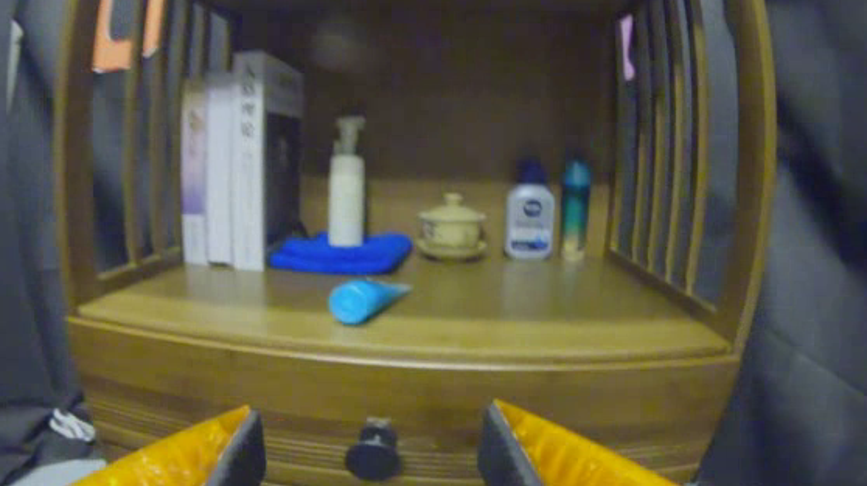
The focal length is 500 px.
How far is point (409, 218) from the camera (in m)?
0.659
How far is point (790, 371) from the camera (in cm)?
72.3
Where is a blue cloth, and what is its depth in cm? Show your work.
Pixel: (300, 253)
Edge pixels: (272, 254), (407, 254)
Size in pixels = 407 − 272 = 135 px
True size ≈ 15.0 cm
Depth = focal length × true size ÷ size in pixels = 500 × 15.0 ÷ 135 = 55.6 cm
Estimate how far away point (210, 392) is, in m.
0.331
